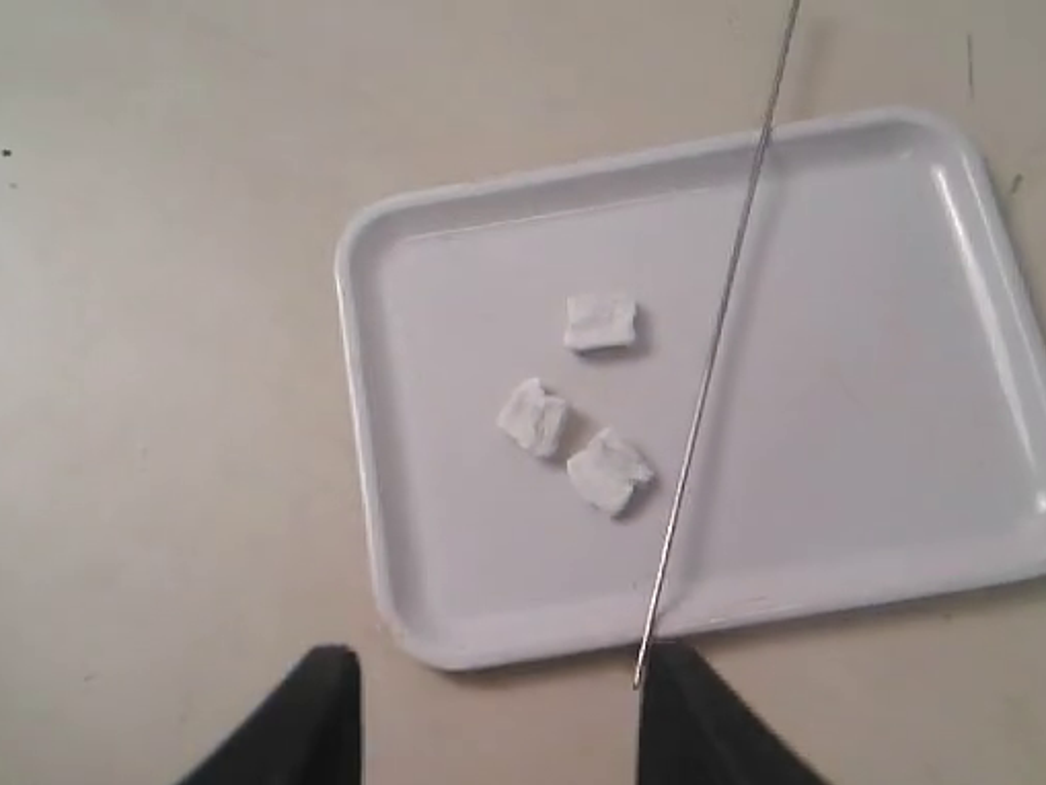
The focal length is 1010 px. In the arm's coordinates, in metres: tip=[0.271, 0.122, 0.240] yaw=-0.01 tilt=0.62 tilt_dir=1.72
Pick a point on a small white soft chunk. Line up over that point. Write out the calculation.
Small white soft chunk: at (605, 471)
Where the gripper would land: (573, 720)
Offset right in the picture: about 0.012 m
Offset up in the picture: about 0.091 m
Picture right, in the arm's axes = (cos(yaw), sin(yaw)) = (cos(-0.01), sin(-0.01)) = (1.000, -0.010)
Picture up, in the arm's axes = (-sin(yaw), cos(yaw)) = (0.010, 1.000)
Move = offset right * picture right + offset up * picture up = 0.012 * (1.000, -0.010) + 0.091 * (0.010, 1.000) = (0.013, 0.091) m
New position = tip + move = (0.271, 0.122) + (0.013, 0.091) = (0.284, 0.213) m
Distance to move = sqrt(0.013^2 + 0.091^2) = 0.092 m
Lined up before the move (within 0.02 m)? 0.092 >= 0.02, so no
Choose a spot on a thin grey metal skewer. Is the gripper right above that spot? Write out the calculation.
Thin grey metal skewer: at (765, 134)
Where the gripper would land: (573, 720)
Offset right in the picture: about 0.080 m
Offset up in the picture: about 0.235 m
Picture right, in the arm's axes = (cos(yaw), sin(yaw)) = (cos(-0.01), sin(-0.01)) = (1.000, -0.010)
Picture up, in the arm's axes = (-sin(yaw), cos(yaw)) = (0.010, 1.000)
Move = offset right * picture right + offset up * picture up = 0.080 * (1.000, -0.010) + 0.235 * (0.010, 1.000) = (0.082, 0.234) m
New position = tip + move = (0.271, 0.122) + (0.082, 0.234) = (0.353, 0.356) m
Distance to move = sqrt(0.082^2 + 0.234^2) = 0.248 m
Lined up (within 0.02 m)? 0.248 >= 0.02, so no
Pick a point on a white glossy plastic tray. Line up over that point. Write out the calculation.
White glossy plastic tray: at (888, 451)
Where the gripper would land: (573, 720)
Offset right in the picture: about 0.119 m
Offset up in the picture: about 0.100 m
Picture right, in the arm's axes = (cos(yaw), sin(yaw)) = (cos(-0.01), sin(-0.01)) = (1.000, -0.010)
Picture up, in the arm's axes = (-sin(yaw), cos(yaw)) = (0.010, 1.000)
Move = offset right * picture right + offset up * picture up = 0.119 * (1.000, -0.010) + 0.100 * (0.010, 1.000) = (0.120, 0.099) m
New position = tip + move = (0.271, 0.122) + (0.120, 0.099) = (0.391, 0.221) m
Distance to move = sqrt(0.120^2 + 0.099^2) = 0.156 m
Lined up before the move (within 0.02 m)? 0.156 >= 0.02, so no
